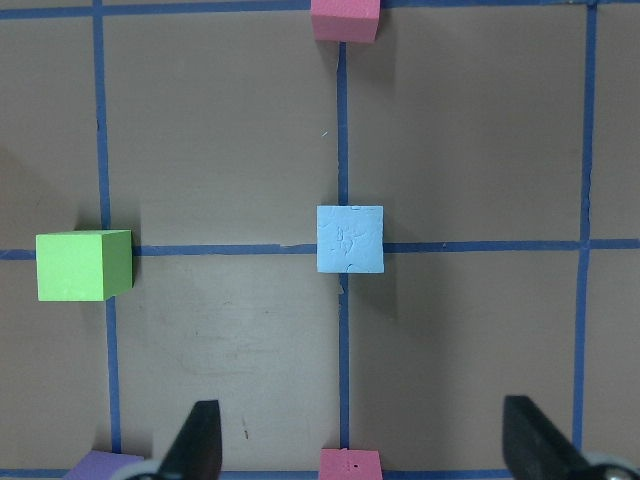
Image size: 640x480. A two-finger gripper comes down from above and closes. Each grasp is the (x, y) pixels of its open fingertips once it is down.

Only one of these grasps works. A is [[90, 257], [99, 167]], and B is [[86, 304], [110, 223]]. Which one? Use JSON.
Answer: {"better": "B", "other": "finger_hits_object"}

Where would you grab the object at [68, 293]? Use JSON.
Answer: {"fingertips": [[85, 306], [107, 220]]}

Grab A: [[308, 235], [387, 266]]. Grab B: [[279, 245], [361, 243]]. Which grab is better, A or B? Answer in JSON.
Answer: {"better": "A", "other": "finger_hits_object"}

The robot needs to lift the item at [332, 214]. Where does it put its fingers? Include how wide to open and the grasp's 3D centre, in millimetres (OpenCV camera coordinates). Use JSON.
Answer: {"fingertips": [[307, 237], [389, 237]], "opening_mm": 77, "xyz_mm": [25, -4, 437]}

